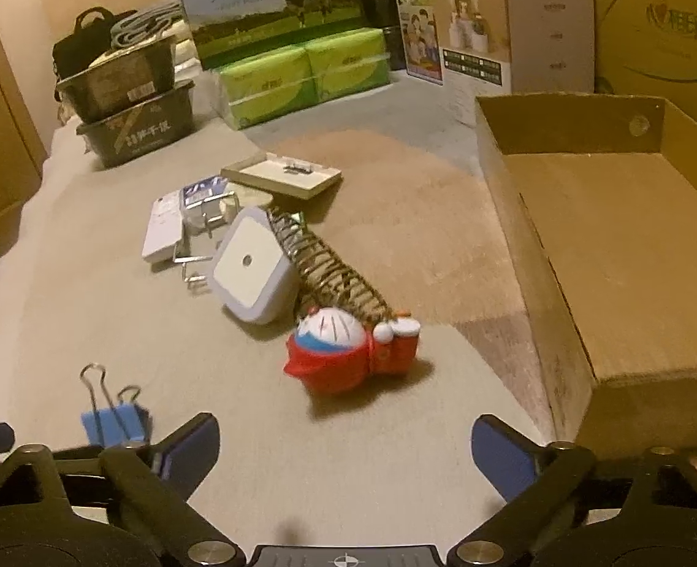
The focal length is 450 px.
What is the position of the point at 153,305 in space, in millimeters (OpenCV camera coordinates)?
(-155, 16, 342)

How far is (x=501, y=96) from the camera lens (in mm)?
392

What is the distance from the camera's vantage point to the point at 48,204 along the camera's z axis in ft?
2.003

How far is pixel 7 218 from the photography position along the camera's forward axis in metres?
1.543

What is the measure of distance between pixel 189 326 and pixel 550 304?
23.8cm

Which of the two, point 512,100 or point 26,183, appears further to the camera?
point 26,183

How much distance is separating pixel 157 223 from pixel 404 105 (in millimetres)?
368

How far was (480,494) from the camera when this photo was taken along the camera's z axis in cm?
18.7

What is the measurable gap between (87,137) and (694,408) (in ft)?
2.600

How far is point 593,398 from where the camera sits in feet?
0.494

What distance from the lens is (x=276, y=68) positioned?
1.996 feet

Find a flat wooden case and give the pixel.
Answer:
(281,174)

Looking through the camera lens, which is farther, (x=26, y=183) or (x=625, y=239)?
(x=26, y=183)

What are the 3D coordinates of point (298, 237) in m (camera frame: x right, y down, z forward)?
(-0.030, -0.028, 0.278)

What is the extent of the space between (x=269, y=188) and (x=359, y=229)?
8.5 centimetres

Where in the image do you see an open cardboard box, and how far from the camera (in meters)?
[647, 253], 0.287 meters

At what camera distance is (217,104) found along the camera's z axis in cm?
68.7

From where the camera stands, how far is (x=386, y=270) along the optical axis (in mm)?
323

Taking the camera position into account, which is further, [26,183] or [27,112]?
[26,183]
